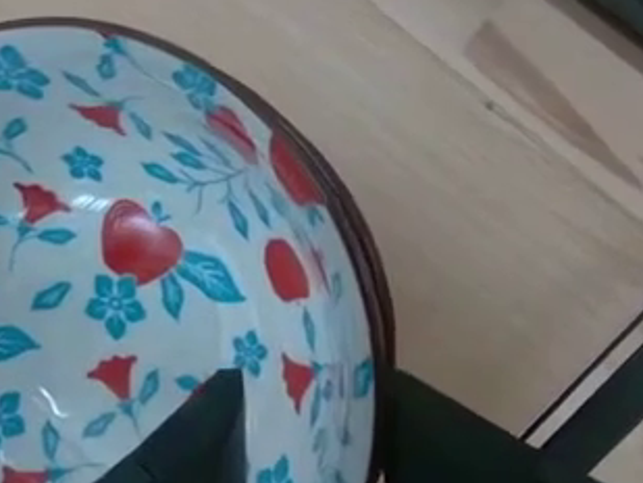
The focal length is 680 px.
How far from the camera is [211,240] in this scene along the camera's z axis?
0.146 metres

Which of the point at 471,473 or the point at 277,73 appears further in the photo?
the point at 277,73

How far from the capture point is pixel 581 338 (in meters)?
0.184

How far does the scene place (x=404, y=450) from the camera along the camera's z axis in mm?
90

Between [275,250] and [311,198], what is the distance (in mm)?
33

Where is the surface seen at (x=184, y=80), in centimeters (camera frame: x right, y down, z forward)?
(-2.2, -2.6, 10.9)

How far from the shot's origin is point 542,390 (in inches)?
7.29

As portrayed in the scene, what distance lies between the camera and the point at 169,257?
0.149 metres

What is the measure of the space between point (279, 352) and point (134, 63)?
65 mm

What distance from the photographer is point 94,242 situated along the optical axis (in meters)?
0.147

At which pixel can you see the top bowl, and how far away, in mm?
[78,315], 150 mm

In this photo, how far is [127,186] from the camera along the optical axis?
0.142 m

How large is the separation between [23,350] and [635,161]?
0.279 metres

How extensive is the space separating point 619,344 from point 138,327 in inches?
4.83

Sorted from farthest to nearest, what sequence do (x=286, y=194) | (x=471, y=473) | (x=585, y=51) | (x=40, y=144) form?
(x=585, y=51)
(x=40, y=144)
(x=286, y=194)
(x=471, y=473)

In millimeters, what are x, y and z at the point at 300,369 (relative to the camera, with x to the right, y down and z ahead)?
(-4, 26, 134)

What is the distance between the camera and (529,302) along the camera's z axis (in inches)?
7.31

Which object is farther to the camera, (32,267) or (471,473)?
(32,267)
